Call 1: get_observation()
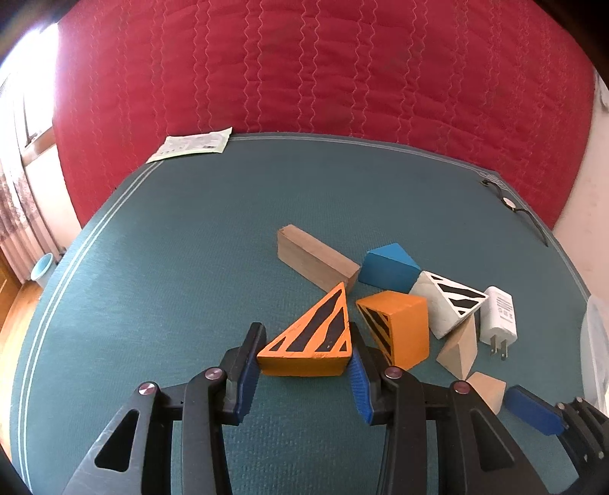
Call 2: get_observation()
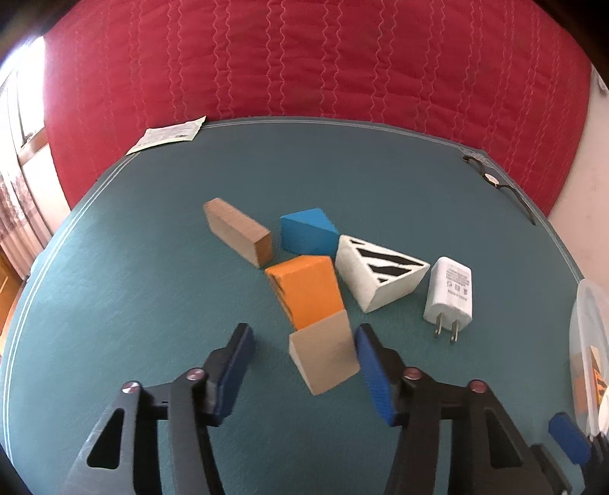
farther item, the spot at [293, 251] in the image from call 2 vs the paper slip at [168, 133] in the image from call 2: paper slip at [168, 133] in the image from call 2
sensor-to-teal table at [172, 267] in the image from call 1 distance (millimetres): 171
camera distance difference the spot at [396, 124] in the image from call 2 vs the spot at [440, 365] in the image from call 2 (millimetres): 276
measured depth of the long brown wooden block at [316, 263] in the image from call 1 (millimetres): 151
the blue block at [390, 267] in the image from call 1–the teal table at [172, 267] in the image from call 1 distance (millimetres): 168
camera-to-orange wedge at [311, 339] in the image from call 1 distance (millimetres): 99
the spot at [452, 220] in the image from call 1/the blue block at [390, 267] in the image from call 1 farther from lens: spot at [452, 220] in the image from call 1
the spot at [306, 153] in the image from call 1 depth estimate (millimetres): 329
